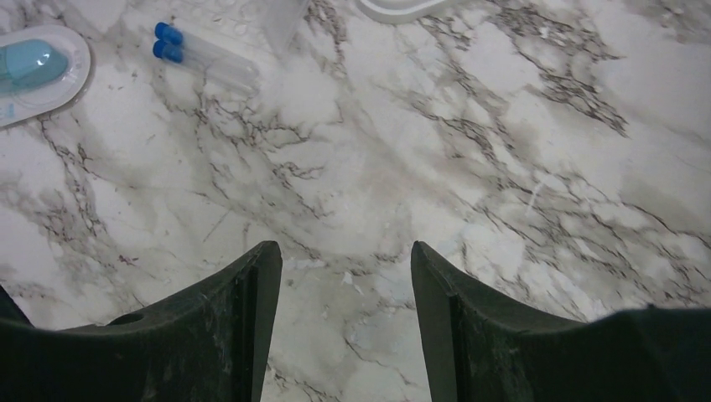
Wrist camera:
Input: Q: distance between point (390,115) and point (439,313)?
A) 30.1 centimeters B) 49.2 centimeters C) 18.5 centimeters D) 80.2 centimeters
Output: C)
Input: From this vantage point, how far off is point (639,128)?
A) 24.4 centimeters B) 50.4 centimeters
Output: A)
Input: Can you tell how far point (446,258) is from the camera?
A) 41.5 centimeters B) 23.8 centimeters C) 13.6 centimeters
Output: B)
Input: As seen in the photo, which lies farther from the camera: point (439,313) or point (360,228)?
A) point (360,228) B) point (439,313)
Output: A)
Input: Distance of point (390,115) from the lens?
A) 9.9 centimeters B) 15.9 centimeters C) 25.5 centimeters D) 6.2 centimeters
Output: C)
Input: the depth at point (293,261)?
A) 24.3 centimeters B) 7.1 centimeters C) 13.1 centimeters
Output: A)
